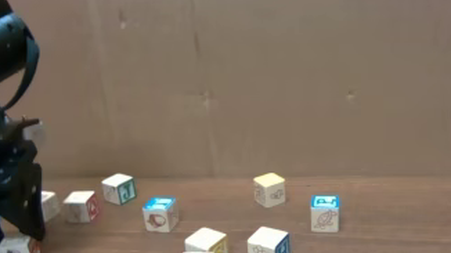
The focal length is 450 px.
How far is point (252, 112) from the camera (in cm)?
59.7
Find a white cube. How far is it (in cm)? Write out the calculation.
Position in the image: (270, 239)
Edges: (248, 249), (289, 249)
Size in the image = 289 - 248 = 41 px
True size ≈ 4.1 cm
Depth = focal length · true size / size in the image = 450 · 4.1 / 41 = 45.0 cm
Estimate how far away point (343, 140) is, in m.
0.593
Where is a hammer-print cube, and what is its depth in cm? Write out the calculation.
Position in the image: (82, 208)
Edges: (64, 206), (98, 206)
Size in the image = 98 - 64 = 34 px
True size ≈ 4.1 cm
Depth = focal length · true size / size in the image = 450 · 4.1 / 34 = 54.3 cm
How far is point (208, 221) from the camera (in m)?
0.534
